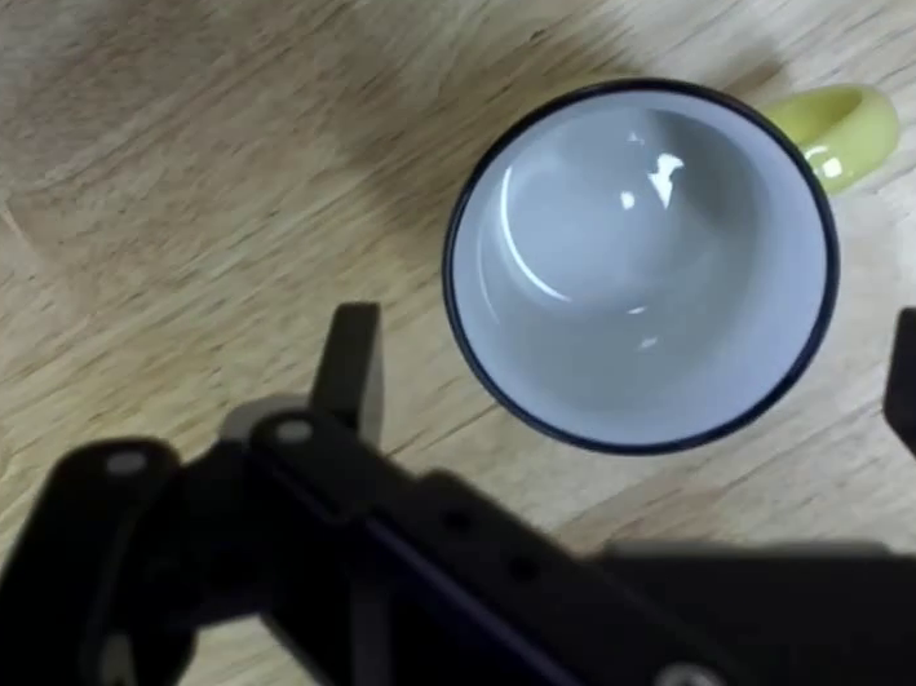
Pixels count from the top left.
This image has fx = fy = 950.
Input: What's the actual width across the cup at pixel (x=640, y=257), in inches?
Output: 3.8 inches, roughly.
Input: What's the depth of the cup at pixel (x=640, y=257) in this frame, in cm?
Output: Close to 30.6 centimetres.
